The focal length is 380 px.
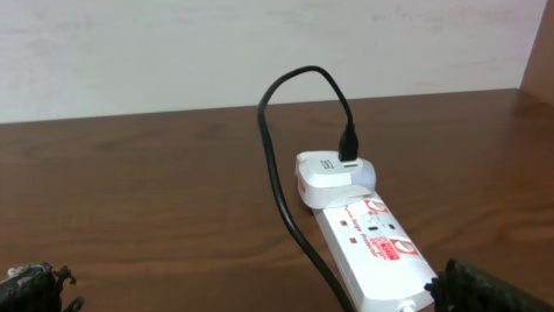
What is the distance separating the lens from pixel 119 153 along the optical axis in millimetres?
497

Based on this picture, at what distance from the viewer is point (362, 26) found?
0.603 meters

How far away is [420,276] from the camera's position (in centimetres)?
29.4

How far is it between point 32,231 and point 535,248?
48.1 cm

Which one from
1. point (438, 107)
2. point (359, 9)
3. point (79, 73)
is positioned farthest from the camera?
point (438, 107)

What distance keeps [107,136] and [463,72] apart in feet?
1.968

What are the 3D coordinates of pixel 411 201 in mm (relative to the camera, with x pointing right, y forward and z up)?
(142, 416, -49)

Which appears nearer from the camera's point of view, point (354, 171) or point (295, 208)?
point (354, 171)

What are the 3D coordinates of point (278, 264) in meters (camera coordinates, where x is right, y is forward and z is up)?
(0.001, 0.331, -0.095)

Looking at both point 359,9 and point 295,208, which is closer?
point 295,208

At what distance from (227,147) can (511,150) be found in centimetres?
37.0

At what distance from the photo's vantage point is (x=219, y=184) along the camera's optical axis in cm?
43.6

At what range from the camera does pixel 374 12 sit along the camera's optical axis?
59.7 cm

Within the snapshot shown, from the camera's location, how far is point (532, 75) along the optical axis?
0.683 metres

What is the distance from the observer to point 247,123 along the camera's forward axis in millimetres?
579

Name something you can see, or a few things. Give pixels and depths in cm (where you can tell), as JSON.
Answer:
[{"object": "black cable", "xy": [309, 249]}, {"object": "socket", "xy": [373, 249], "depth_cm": 31.4}, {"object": "white adapter", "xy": [331, 175], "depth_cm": 35.2}]

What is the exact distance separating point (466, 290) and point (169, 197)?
367 mm

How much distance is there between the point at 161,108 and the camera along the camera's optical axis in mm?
603
